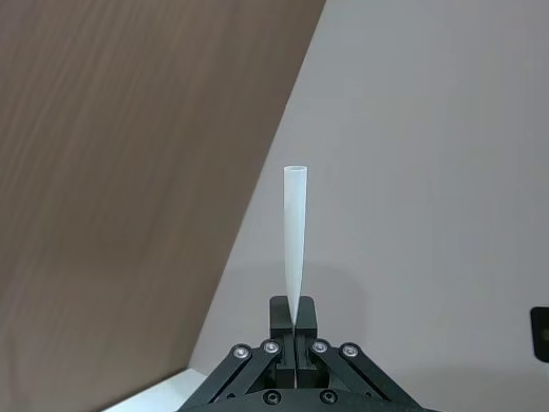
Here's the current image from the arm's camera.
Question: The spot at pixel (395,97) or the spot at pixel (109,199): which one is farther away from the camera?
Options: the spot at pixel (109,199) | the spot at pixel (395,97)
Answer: the spot at pixel (395,97)

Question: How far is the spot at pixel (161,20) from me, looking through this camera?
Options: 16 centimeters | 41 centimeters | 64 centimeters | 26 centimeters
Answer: 41 centimeters

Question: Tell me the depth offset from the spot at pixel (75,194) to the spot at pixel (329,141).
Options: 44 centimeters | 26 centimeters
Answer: 26 centimeters

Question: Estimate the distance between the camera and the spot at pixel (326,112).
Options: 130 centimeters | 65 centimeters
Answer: 65 centimeters

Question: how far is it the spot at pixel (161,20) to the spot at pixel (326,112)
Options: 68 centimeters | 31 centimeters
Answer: 31 centimeters

